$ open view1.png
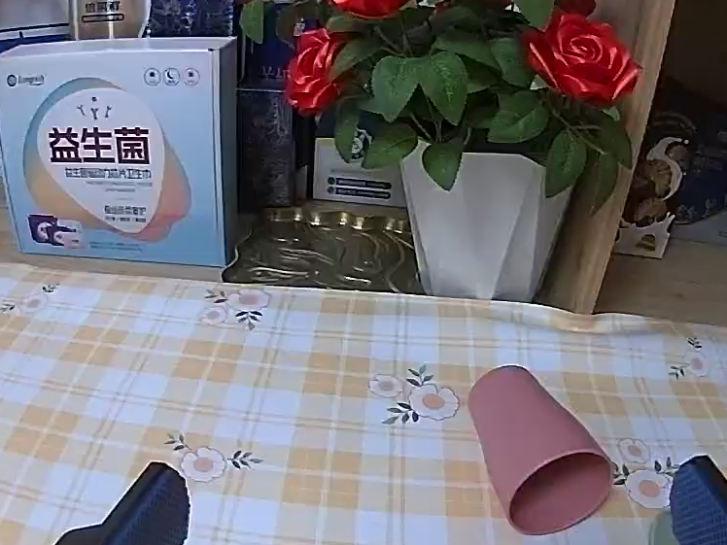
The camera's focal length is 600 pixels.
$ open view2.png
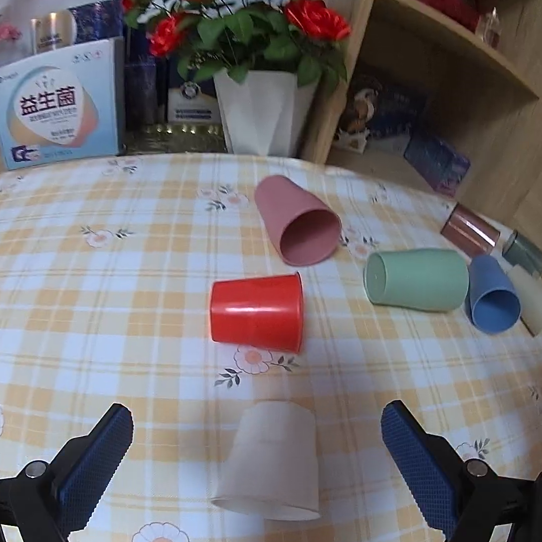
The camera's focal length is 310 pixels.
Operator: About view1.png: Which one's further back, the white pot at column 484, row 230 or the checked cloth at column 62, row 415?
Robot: Farther: the white pot
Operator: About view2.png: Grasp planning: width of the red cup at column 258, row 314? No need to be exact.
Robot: I'd put it at 7 centimeters.
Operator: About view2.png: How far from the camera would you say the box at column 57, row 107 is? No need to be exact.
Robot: Its depth is about 37 centimeters.
